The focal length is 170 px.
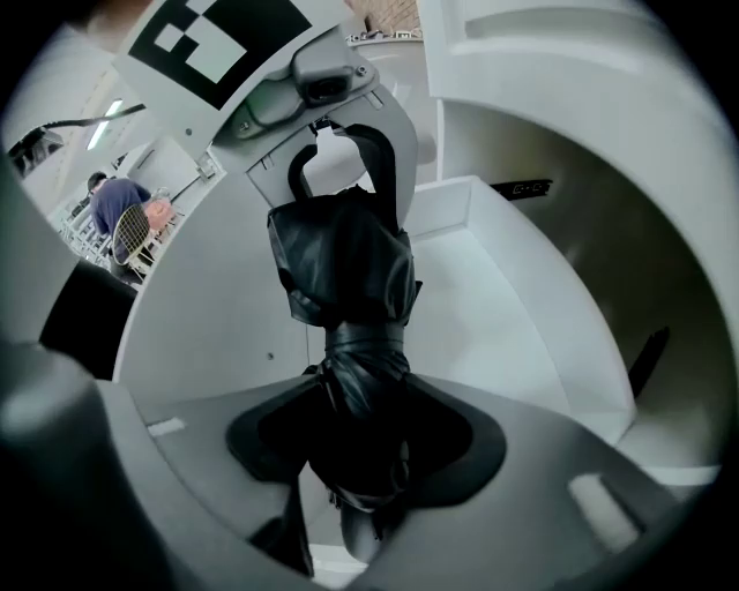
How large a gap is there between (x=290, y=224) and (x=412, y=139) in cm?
10.5

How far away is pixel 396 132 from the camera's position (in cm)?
9.4

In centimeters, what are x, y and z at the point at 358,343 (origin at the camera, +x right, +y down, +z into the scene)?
(-0.5, 3.1, 9.6)

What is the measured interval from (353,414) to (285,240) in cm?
10.7

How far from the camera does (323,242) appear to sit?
9.2cm

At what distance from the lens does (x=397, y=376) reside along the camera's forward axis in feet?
0.321

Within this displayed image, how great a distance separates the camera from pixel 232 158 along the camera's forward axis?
3.15 inches

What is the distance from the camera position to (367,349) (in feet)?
0.310

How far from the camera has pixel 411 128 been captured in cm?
9.4

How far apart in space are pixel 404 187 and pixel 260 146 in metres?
0.106

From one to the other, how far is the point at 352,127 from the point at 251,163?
0.227 ft

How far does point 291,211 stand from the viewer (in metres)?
0.099

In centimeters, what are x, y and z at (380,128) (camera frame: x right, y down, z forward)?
(0.9, -10.5, 9.0)

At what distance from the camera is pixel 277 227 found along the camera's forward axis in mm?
96

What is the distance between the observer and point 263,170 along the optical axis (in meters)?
0.093

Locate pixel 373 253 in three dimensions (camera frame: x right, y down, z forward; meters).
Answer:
(0.004, -0.022, 0.105)
